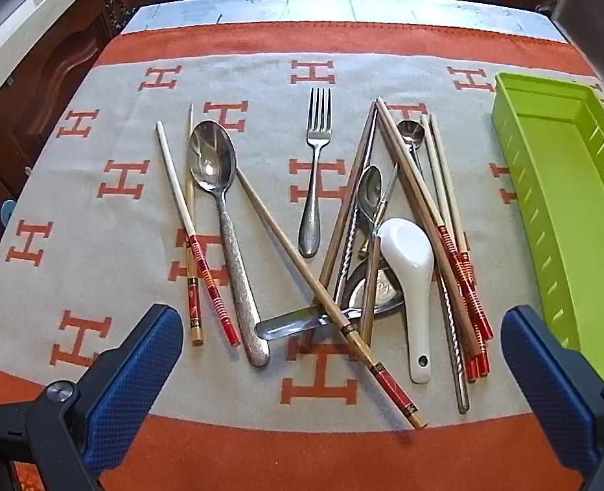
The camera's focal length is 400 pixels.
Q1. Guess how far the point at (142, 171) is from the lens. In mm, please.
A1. About 329 millimetres.

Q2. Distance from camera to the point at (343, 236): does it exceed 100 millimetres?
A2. yes

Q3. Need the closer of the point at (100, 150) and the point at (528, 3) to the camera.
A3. Should be the point at (100, 150).

